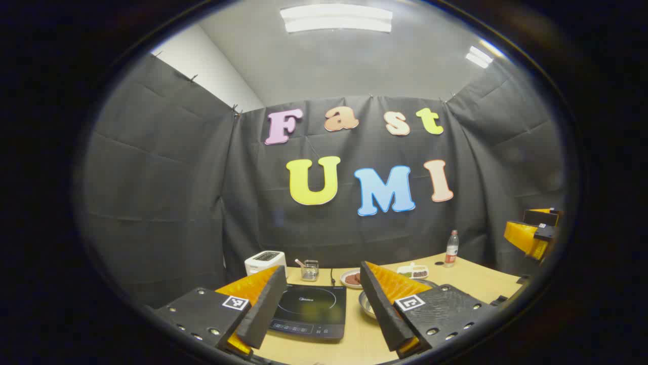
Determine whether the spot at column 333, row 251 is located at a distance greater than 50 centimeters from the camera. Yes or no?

yes

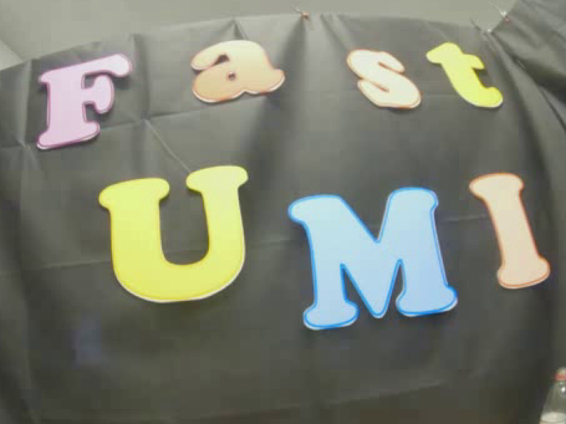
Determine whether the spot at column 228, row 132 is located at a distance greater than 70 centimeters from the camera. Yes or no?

yes

